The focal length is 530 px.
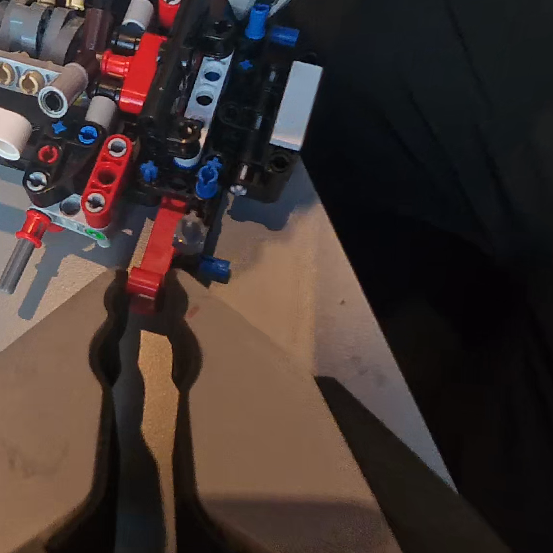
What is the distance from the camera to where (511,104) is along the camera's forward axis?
0.320 metres

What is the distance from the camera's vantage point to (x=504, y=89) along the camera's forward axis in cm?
32.1

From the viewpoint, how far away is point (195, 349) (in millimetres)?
100

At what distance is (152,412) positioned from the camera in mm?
139

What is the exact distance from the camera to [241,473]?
0.246 feet

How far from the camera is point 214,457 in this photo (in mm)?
77

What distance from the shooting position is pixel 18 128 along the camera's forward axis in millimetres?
113

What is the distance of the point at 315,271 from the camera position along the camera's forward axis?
162 millimetres

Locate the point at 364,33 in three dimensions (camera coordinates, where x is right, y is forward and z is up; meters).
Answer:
(0.041, 0.328, 0.131)

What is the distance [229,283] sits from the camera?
15.6cm
